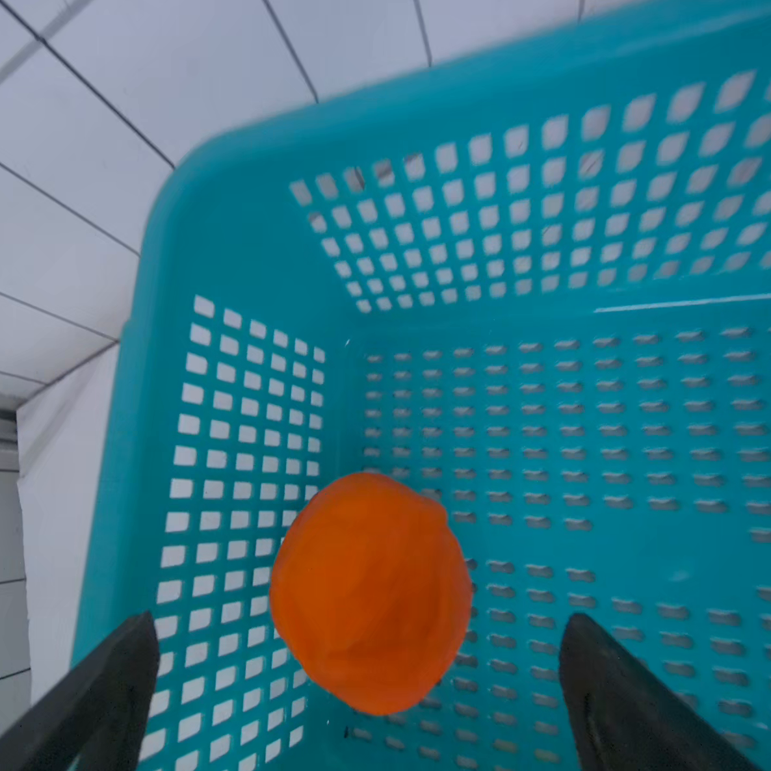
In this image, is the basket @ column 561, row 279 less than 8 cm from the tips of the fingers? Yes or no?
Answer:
No.
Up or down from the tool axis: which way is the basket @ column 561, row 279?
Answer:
Up.
